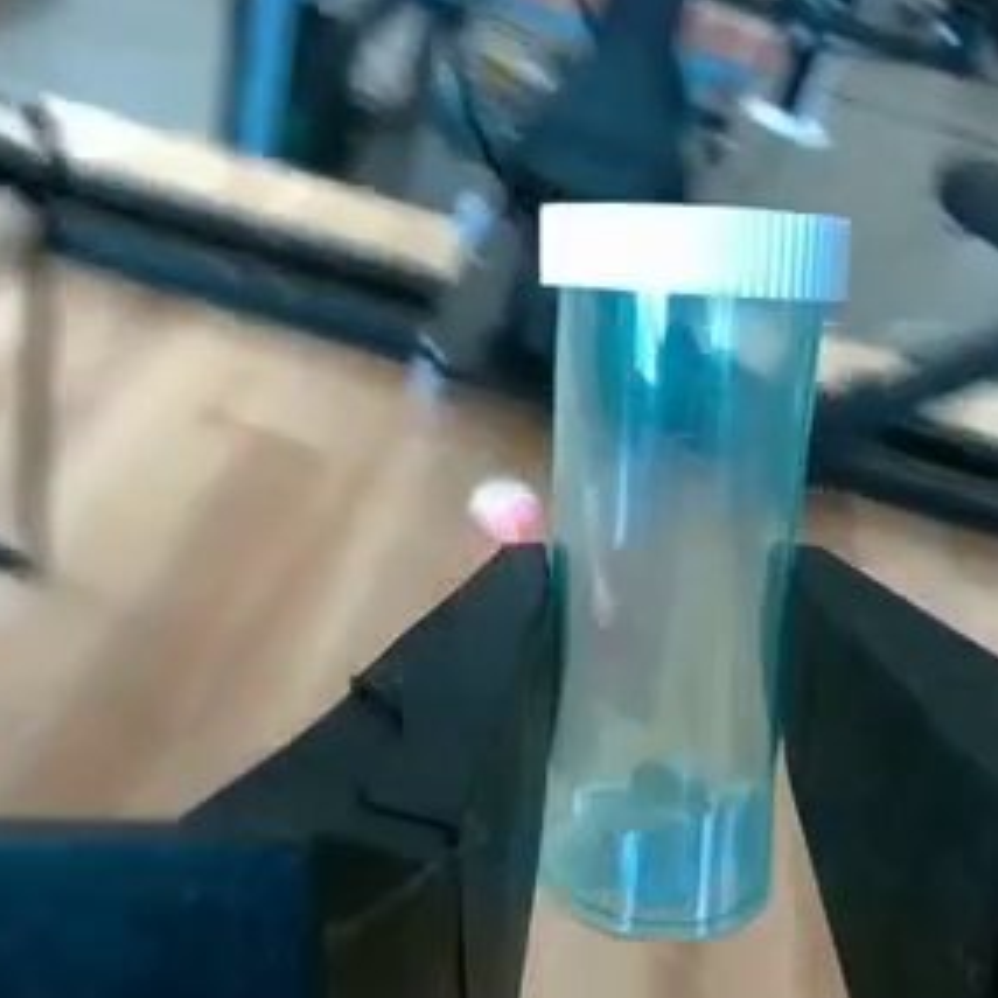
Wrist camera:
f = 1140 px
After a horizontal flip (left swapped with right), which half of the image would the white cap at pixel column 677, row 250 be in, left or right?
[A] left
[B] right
A

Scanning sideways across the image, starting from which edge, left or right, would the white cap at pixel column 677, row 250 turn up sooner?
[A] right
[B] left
A

